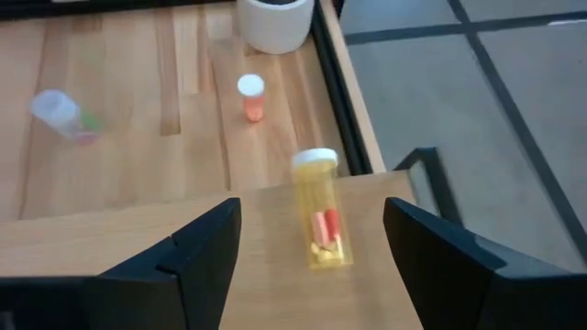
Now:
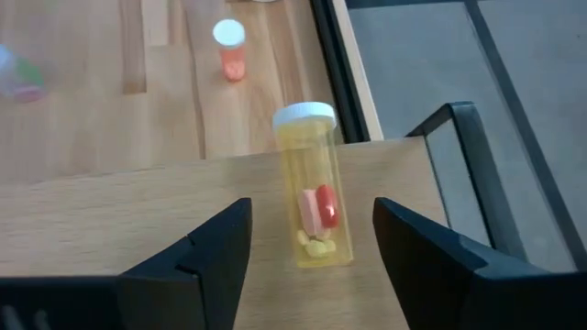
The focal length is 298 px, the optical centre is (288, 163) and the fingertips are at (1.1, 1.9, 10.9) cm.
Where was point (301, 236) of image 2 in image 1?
[314, 247]
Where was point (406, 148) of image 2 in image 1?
[395, 179]
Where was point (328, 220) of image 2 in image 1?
[334, 234]
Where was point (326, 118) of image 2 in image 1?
[331, 160]
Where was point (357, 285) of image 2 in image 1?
[358, 285]
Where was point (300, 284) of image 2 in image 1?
[312, 284]
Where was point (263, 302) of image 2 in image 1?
[283, 300]
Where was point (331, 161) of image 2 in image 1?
[334, 191]
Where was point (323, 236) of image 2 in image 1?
[330, 247]
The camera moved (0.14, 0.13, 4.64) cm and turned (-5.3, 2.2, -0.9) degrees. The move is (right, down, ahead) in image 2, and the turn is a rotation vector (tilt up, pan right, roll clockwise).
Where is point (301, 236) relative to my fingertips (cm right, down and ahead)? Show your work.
Match in image 1: (314, 247)
Lens distortion: small
Without the rotation = (314, 247) rotated by (5.3, -2.2, 0.9) degrees = (301, 218)
Disparity in y = 218 - 236 = -18 px
Pixels from centre = 218 - 163 = 55 px
Depth = (focal length × move down - pixels from centre × move ahead) / disparity = (298 × 0.13 - 55 × 4.64) / (-18) = (38.74 - 255.2) / (-18) = -216.46 / (-18) = 12.0 cm
Right of the camera = (x - centre x) × depth / focal length = (301 - 288) × 12.0 / 298 = 0.5 cm
Down from the camera = (y - centre y) × depth / focal length = (236 - 163) × 12.0 / 298 = 2.9 cm
From the fingertips = (right, down, depth) - fingertips = (0.5, 2.9, 12.0) - (1.1, 1.9, 10.9) = (-0.6, 1.0, 1.1) cm
Between the fingers? maybe
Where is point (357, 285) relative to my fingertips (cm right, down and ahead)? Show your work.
Match in image 1: (358, 285)
Lens distortion: small
Without the rotation = (358, 285) rotated by (5.3, -2.2, 0.9) degrees = (342, 254)
Disparity in y = 254 - 285 = -31 px
Pixels from centre = 254 - 163 = 91 px
Depth = (focal length × move down - pixels from centre × move ahead) / disparity = (298 × 0.13 - 91 × 4.64) / (-31) = (38.74 - 422.24) / (-31) = -383.5 / (-31) = 12.4 cm
Right of the camera = (x - centre x) × depth / focal length = (357 - 288) × 12.4 / 298 = 2.9 cm
Down from the camera = (y - centre y) × depth / focal length = (285 - 163) × 12.4 / 298 = 5.1 cm
From the fingertips = (right, down, depth) - fingertips = (2.9, 5.1, 12.4) - (1.1, 1.9, 10.9) = (1.8, 3.2, 1.5) cm
Between the fingers? no
